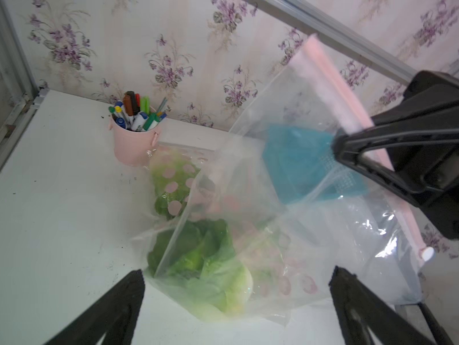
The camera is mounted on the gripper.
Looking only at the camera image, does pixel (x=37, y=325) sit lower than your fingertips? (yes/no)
yes
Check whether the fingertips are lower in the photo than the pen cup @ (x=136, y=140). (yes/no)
yes
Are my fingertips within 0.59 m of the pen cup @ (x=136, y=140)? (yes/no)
yes
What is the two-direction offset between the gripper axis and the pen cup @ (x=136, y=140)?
left: 0.210 m, down: 0.041 m
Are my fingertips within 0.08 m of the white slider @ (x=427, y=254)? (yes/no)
no
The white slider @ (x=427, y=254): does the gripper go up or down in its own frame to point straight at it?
down
